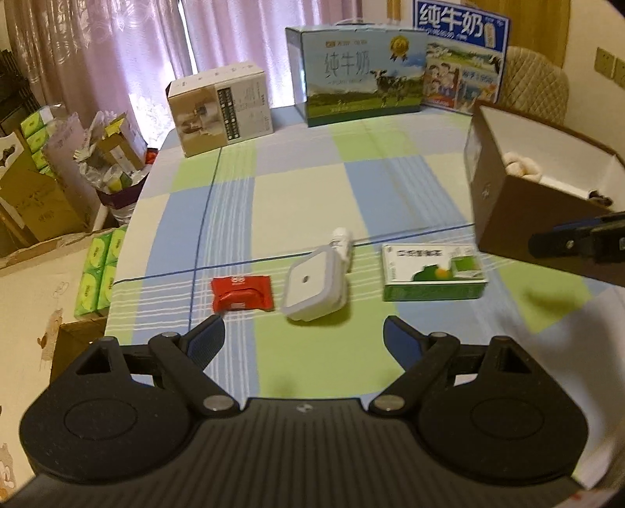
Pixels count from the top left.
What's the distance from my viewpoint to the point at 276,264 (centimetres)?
33.9 centimetres.

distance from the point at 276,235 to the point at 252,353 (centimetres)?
15.7 centimetres.

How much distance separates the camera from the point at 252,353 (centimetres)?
26.8 centimetres.

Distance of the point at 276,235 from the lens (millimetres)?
370 millimetres.

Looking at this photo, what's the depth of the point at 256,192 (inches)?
16.9 inches.

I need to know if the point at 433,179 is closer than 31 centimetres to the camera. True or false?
False.

